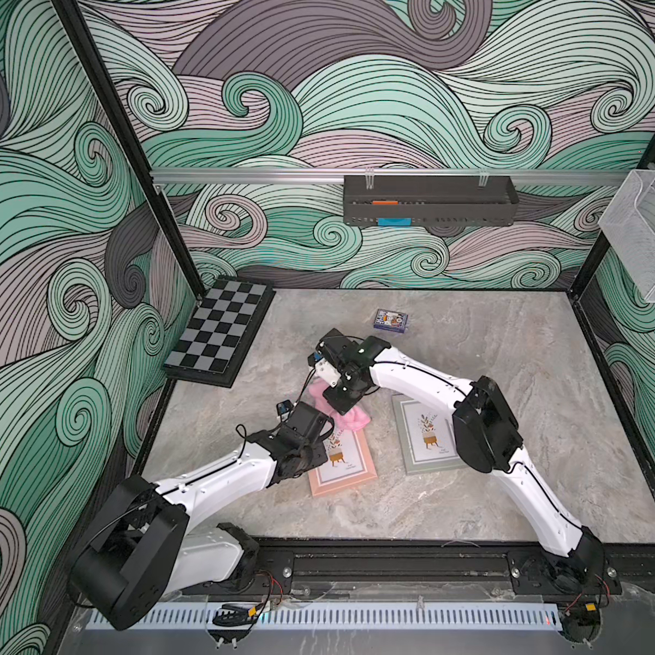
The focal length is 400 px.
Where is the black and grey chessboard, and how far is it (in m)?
(212, 349), 1.046 m
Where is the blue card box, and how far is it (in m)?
(385, 320), 1.139 m
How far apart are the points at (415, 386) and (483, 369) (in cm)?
45.9
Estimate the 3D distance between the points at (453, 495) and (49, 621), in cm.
76.8
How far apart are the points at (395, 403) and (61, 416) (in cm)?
66.9
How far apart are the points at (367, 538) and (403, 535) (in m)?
0.07
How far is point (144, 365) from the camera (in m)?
0.98
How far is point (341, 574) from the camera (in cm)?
76.0
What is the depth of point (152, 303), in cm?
102.4
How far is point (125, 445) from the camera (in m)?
0.91
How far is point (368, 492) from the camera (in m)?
0.85
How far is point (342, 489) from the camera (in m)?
0.85
